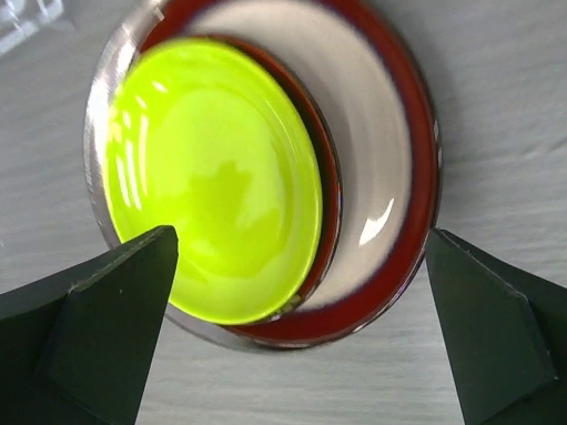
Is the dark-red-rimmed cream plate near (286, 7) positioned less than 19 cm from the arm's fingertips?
Yes
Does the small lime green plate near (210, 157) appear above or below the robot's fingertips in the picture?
Above
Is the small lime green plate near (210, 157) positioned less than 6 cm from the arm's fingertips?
No
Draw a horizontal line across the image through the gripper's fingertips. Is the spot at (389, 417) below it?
Yes
